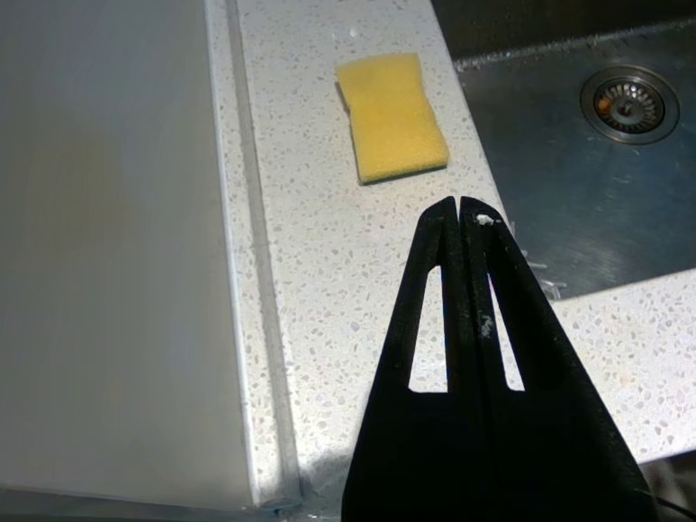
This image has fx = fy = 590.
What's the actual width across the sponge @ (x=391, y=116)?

Roughly 5.7cm.

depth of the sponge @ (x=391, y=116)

I'd estimate 39.1cm.

